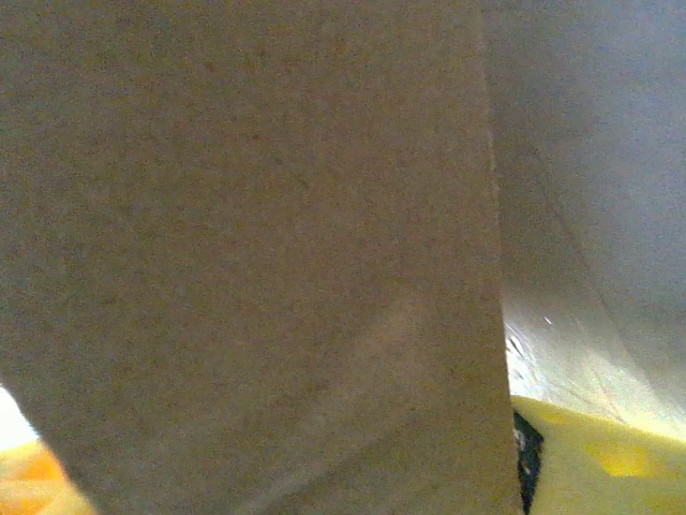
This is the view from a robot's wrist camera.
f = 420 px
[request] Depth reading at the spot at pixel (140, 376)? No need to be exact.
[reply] 5 cm
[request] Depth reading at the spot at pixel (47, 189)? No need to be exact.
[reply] 4 cm
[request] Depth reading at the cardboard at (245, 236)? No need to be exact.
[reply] 5 cm
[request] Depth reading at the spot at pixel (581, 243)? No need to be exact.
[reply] 7 cm
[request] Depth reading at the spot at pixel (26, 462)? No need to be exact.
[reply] 6 cm
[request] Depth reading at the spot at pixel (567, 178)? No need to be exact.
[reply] 7 cm
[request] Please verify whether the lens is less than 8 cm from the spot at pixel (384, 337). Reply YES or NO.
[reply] YES
